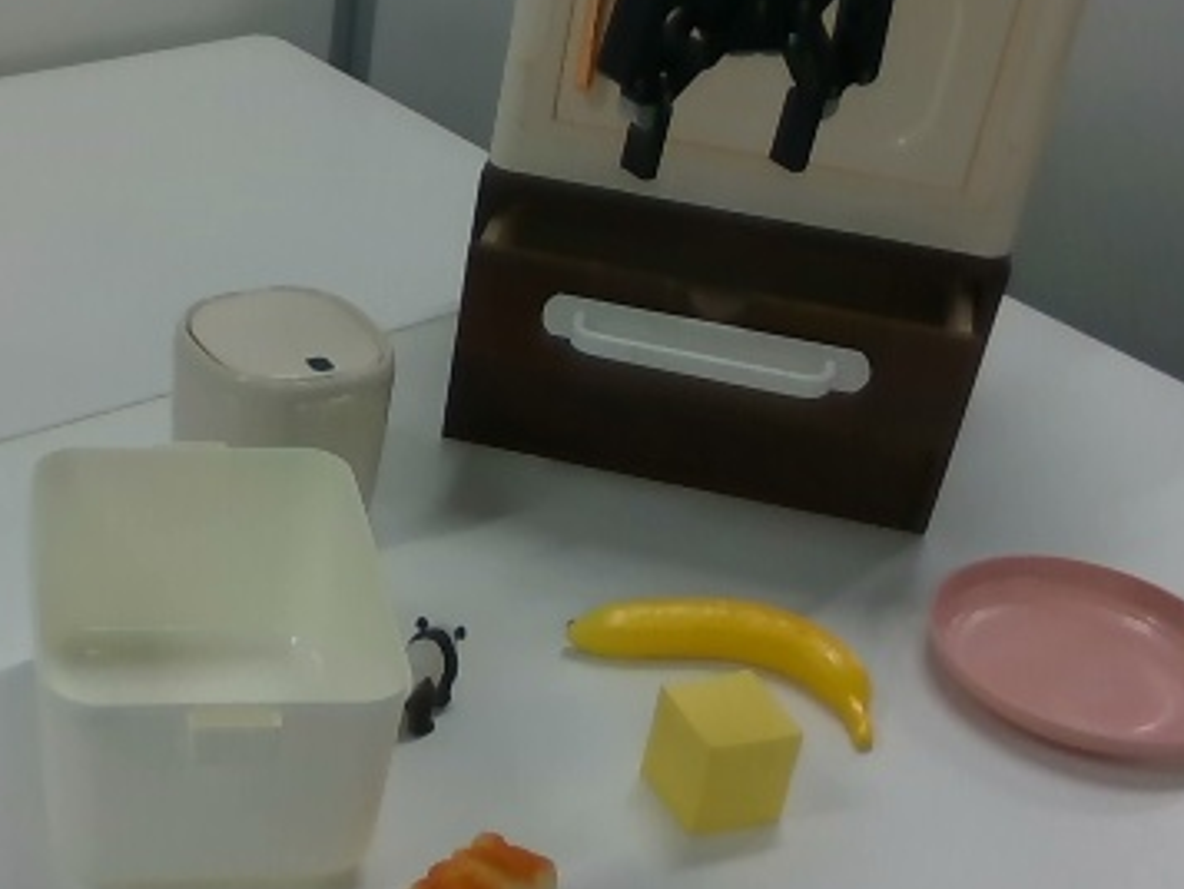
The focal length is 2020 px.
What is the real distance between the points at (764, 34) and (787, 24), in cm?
1.3
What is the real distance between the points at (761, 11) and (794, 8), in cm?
2.1
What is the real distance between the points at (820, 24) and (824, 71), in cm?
2.9
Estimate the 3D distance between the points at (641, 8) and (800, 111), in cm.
12.5
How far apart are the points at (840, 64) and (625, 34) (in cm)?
12.6
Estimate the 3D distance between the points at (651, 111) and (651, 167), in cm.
2.8
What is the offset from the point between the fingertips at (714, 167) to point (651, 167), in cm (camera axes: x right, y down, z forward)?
-3.6, 0.6, -3.2
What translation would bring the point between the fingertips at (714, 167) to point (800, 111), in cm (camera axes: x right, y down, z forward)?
4.3, -2.8, 0.3
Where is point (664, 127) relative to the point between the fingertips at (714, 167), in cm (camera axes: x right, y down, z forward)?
-3.2, -1.1, -4.1
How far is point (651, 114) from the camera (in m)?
0.954
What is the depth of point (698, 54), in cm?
93.6
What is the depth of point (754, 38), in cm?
95.1
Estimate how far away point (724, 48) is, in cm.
93.9
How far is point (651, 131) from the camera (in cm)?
96.0
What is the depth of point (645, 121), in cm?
95.5
